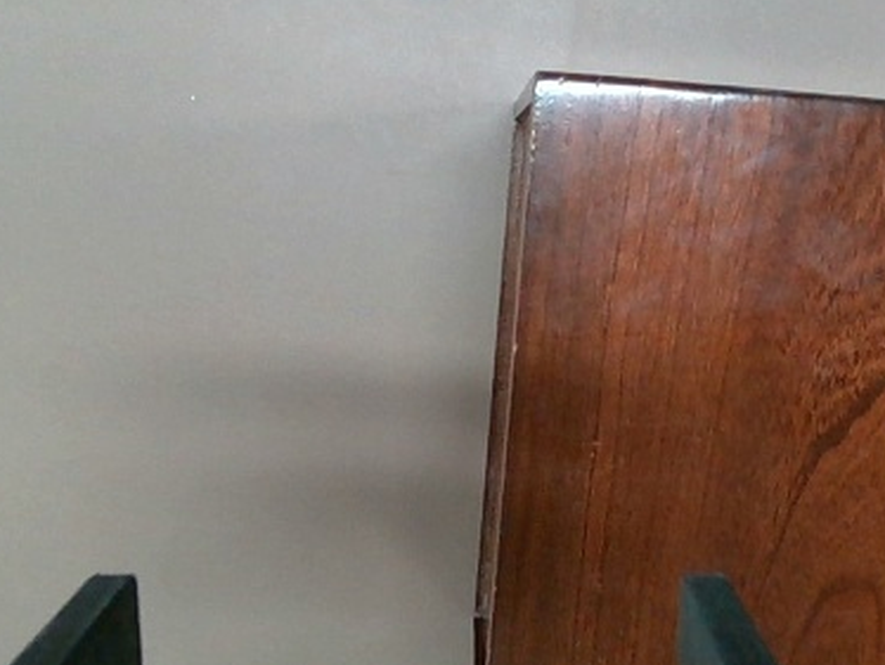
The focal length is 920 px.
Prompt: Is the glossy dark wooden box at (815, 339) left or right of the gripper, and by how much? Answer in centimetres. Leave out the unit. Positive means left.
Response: -15.4

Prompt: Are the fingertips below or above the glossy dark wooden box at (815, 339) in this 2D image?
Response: below

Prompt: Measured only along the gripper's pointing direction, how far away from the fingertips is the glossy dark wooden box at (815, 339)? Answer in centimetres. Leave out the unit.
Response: 21.6

